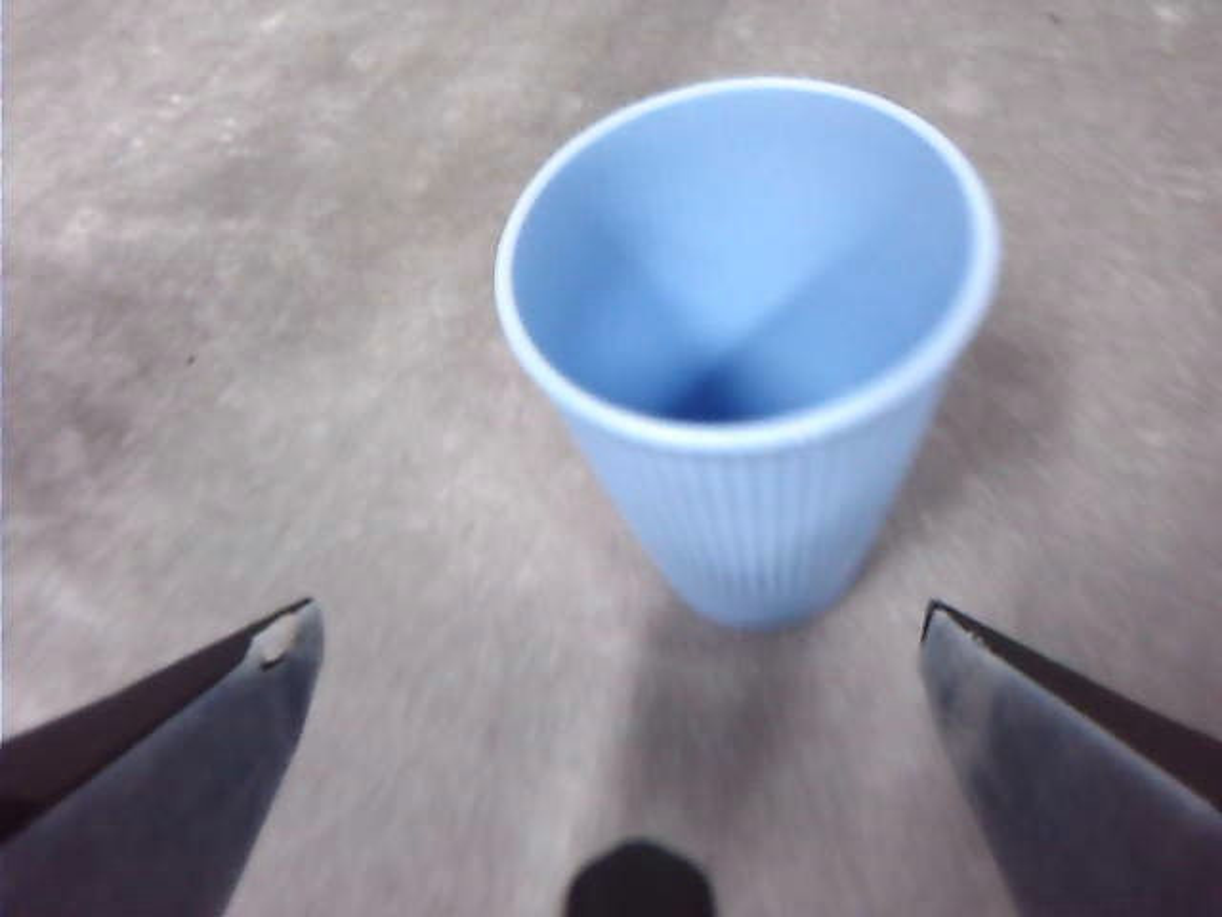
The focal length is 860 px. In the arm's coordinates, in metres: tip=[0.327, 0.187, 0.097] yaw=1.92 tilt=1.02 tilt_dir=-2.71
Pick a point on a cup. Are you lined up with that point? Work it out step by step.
Cup: pixel (755, 344)
Spot straight below the gripper: (666, 781)
Gap right in the image ≈ 0.027 m
Gap up in the image ≈ 0.089 m
Image right, in the arm's axes = (cos(yaw), sin(yaw)) = (cos(1.92), sin(1.92)) = (-0.342, 0.940)
Image up, in the arm's axes = (-sin(yaw), cos(yaw)) = (-0.940, -0.342)
Move = gap right · image right + gap up · image up = 0.027 · (-0.342, 0.940) + 0.089 · (-0.940, -0.342) = (-0.093, -0.005) m
Target = tip + move = (0.327, 0.187) + (-0.093, -0.005) = (0.234, 0.182) m
Distance to move = √((-0.093)² + (-0.005)²) = 0.093 m
Lined up (within 0.02 m)? 0.093 ≥ 0.02, so no
